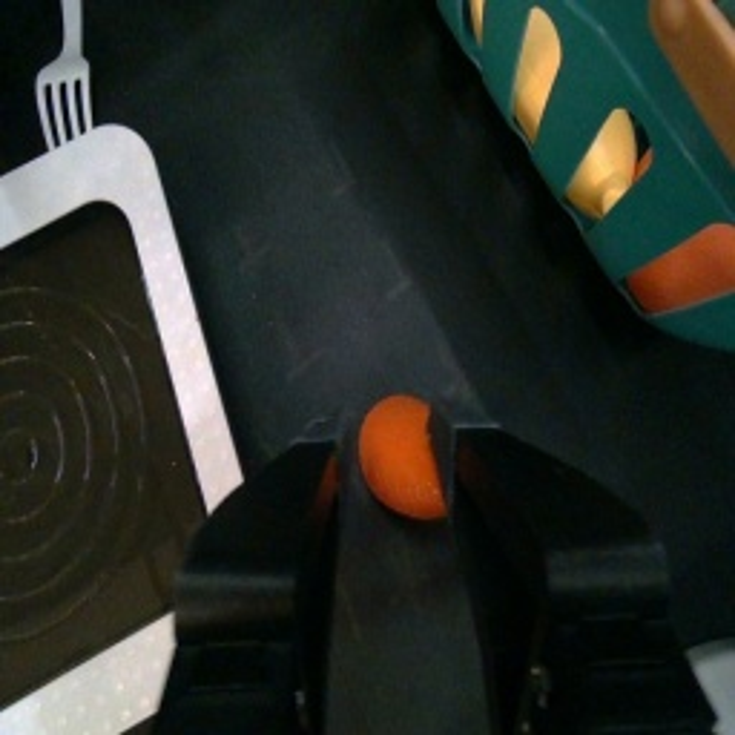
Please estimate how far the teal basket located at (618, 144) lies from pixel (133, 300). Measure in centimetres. 17.2
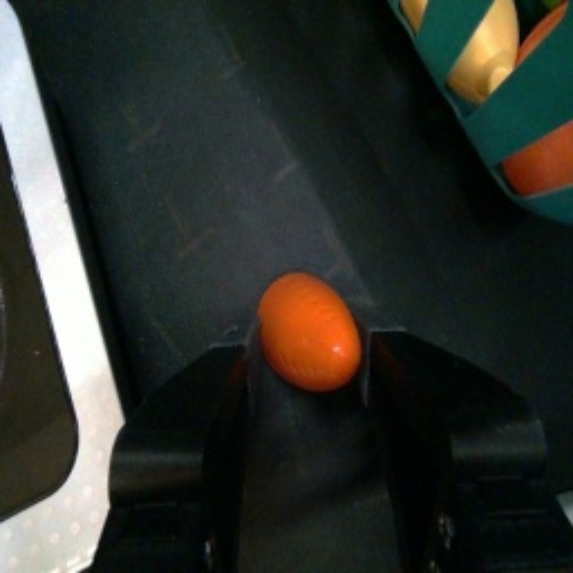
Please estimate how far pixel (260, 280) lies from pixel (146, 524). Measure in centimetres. 8.4
